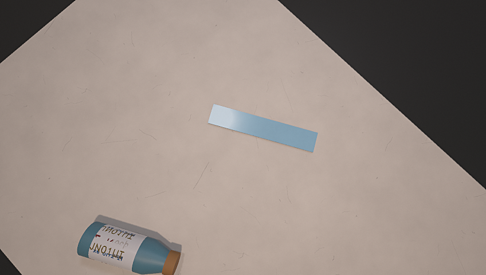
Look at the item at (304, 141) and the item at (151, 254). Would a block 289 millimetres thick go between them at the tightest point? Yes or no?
No.
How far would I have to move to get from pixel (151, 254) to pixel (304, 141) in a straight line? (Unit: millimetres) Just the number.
256
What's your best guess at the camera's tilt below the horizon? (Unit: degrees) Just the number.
83
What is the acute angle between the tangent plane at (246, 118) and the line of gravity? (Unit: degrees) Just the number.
90
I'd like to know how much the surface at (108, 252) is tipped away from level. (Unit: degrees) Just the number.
1
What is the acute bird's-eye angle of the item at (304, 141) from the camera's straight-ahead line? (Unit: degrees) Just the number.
78
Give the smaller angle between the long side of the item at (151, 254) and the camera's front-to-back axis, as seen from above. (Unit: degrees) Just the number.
78
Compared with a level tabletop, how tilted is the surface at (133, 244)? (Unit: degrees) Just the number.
41
